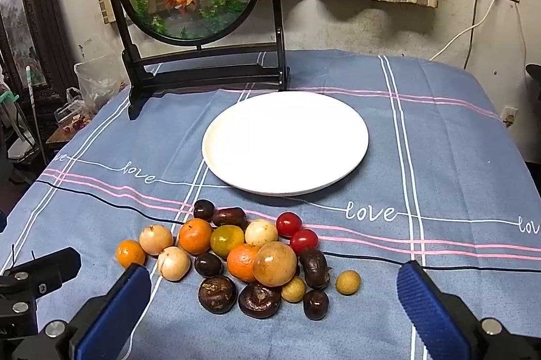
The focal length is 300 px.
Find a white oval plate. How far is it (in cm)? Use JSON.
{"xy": [282, 142], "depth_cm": 47.9}
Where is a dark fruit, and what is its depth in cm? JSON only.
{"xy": [218, 292], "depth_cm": 29.3}
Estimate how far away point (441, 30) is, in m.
0.94
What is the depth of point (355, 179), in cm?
40.9
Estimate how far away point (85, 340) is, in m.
0.06
